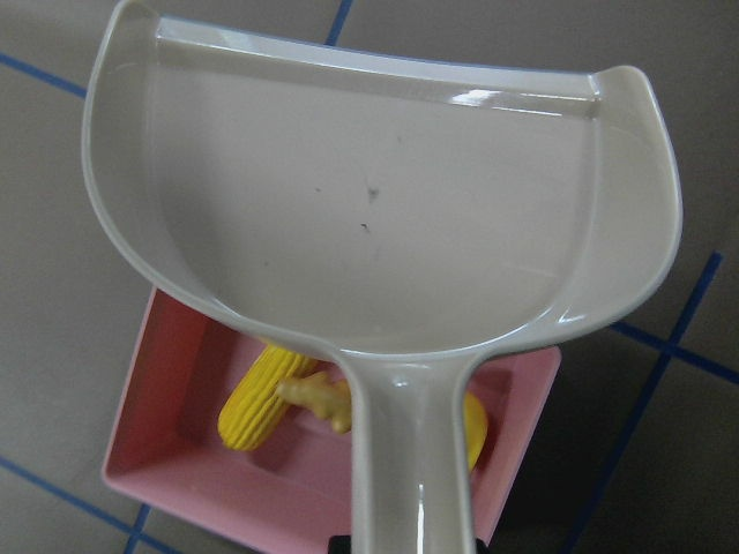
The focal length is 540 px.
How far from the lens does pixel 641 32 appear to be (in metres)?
0.462

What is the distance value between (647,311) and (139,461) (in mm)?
487

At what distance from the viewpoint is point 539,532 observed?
1.654ft

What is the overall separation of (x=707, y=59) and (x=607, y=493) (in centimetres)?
39.4

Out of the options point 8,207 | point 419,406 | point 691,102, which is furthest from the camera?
point 8,207

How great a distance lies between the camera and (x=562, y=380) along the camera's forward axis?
49.4 cm

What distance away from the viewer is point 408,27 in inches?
19.27

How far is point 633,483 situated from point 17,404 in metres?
0.629

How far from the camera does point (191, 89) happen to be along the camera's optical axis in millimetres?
246

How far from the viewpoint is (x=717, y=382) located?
474 mm

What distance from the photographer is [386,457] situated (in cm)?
14.5

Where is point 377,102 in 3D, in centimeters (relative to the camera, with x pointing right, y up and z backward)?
(0.3, 8.2, -24.8)

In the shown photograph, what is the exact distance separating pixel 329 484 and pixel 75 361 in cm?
29.6

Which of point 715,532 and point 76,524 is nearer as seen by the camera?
point 715,532

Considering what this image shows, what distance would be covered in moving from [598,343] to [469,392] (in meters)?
0.125

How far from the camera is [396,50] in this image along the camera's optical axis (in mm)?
492

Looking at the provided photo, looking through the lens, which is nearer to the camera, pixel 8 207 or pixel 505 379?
pixel 505 379

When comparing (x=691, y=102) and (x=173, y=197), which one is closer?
(x=173, y=197)

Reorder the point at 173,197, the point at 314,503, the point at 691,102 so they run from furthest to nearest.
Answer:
the point at 314,503
the point at 691,102
the point at 173,197

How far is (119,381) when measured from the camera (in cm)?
56.0

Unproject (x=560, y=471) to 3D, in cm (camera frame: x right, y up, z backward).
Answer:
(17.7, -17.8, -49.8)

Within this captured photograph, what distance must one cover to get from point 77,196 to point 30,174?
0.059 metres

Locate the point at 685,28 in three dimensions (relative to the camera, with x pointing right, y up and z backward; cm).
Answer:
(27.0, 21.6, -45.7)
